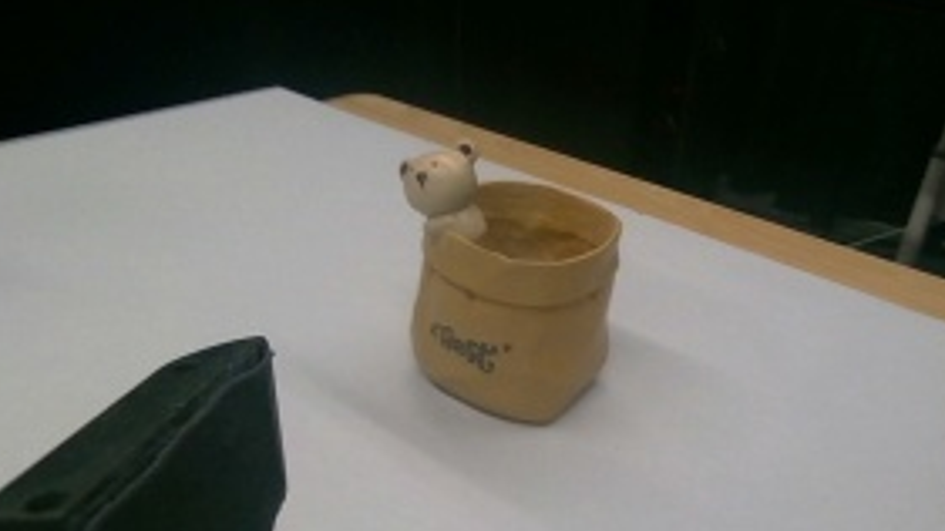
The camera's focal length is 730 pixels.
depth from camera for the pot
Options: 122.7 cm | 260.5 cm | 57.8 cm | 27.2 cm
27.2 cm
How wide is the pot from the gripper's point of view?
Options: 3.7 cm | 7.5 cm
7.5 cm
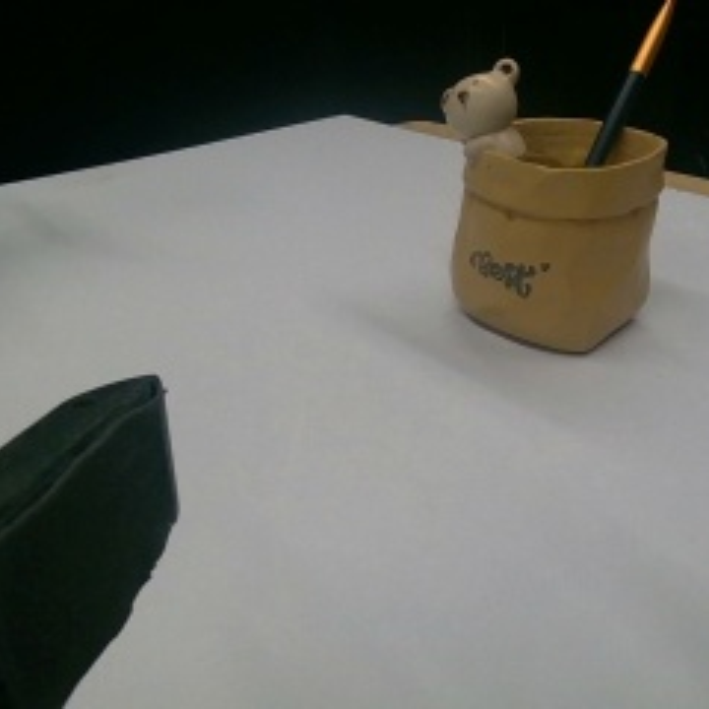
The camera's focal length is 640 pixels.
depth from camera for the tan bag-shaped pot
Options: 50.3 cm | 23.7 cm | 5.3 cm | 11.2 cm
23.7 cm
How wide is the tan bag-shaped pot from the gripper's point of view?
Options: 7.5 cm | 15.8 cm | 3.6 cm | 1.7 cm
7.5 cm
